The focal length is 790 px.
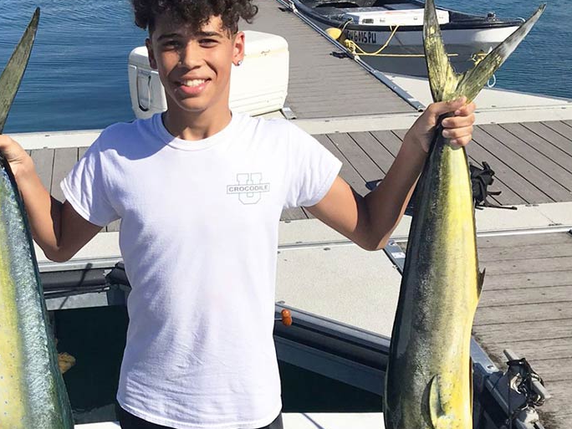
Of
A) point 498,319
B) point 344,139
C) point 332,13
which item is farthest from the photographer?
point 332,13

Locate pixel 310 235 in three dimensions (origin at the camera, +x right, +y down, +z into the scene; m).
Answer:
(0.15, 0.13, 4.80)

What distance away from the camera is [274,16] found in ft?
41.3

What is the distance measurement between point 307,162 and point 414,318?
17.2 inches

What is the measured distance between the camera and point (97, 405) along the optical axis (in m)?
5.07

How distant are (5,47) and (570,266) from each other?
55.3 ft

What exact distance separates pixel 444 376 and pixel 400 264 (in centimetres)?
268

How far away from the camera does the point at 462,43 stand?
40.4 feet

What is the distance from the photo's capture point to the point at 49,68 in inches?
679

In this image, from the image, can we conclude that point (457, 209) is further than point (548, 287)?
No

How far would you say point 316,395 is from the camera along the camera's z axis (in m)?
4.91

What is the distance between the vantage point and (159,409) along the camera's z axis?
68.1 inches

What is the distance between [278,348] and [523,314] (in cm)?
128

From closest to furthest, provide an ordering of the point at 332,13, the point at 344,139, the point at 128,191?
1. the point at 128,191
2. the point at 344,139
3. the point at 332,13

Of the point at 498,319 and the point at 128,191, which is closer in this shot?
the point at 128,191

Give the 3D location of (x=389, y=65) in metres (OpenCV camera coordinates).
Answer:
(1.59, -2.30, 12.36)

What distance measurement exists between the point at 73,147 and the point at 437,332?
468 centimetres

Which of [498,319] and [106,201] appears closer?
[106,201]

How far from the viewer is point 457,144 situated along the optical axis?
1.78 meters

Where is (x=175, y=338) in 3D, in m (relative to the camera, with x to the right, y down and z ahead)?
(-0.24, 0.27, 1.70)

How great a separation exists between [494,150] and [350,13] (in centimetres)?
717

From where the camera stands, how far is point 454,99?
1757 mm

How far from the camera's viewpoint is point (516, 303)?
13.6 ft
